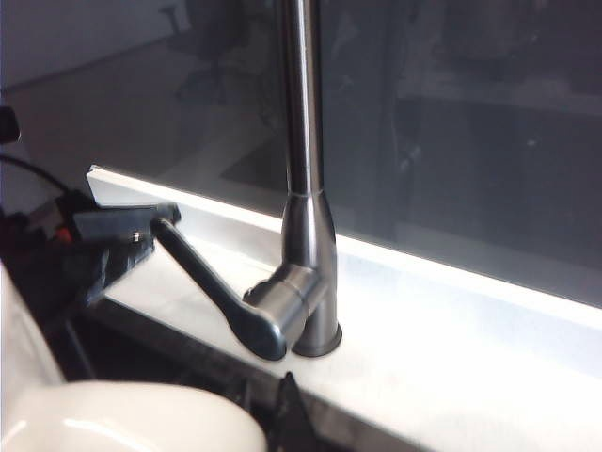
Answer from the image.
please estimate depth for point (275, 342)
(in centimeters)
25.5 cm
Who's farther from the camera here, point (395, 343) or point (570, 169)?
point (395, 343)
Which is farther away in this picture, point (519, 173) or point (232, 78)?
point (232, 78)
Point (485, 229) or point (563, 79), which one's closer?
point (563, 79)
What is the direct line distance between point (570, 169) and point (232, 78), in centimeters?
25.4 cm
What's the as-the-crow-flies distance from point (485, 229) to point (519, 173), in centimeters?
4.9 cm
